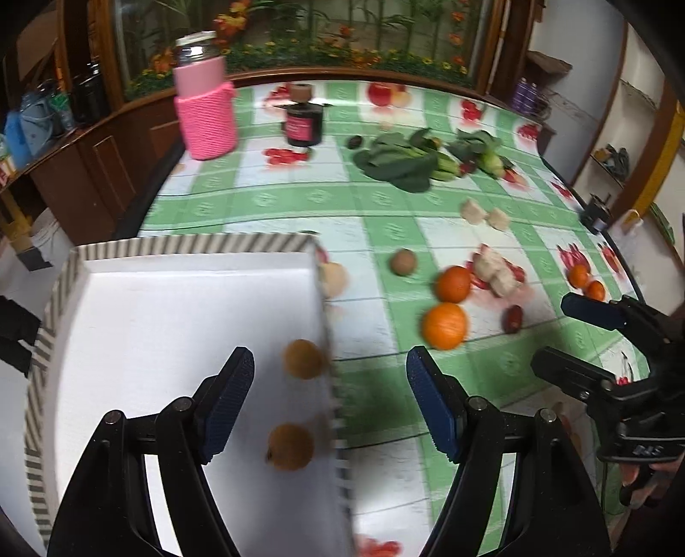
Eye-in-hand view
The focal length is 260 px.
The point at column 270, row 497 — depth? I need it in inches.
4.4 in or so.
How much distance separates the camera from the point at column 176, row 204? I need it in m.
Looks like 0.258 m.
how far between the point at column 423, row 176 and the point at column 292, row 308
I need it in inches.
Looks like 9.1 in.
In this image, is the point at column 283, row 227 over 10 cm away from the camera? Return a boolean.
true
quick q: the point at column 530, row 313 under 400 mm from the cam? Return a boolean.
true
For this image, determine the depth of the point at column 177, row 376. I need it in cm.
Depth: 14.7 cm.
